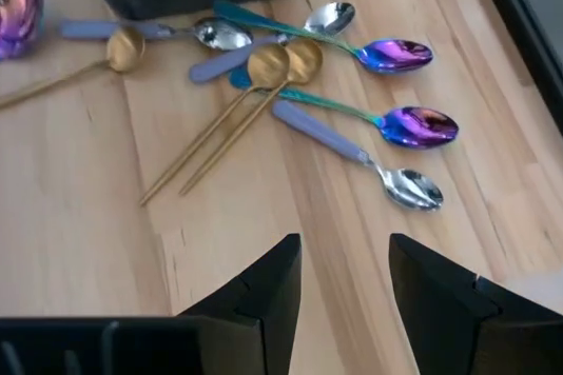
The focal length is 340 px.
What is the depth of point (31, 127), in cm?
27.5
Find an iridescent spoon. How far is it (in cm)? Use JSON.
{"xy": [391, 55], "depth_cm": 31.7}
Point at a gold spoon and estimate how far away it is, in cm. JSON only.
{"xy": [127, 39], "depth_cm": 28.9}
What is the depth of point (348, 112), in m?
0.315
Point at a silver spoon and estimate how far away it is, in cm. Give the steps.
Location: (412, 190)
Endpoints: (278, 117), (441, 205)
Apparent size = sqrt((441 - 278)**2 + (205 - 117)**2) = 185 px
Actual size ~ 16.0 cm
Depth = focal length * actual size / apparent size = 340 * 16.0 / 185 = 29.4 cm
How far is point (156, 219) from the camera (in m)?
0.269
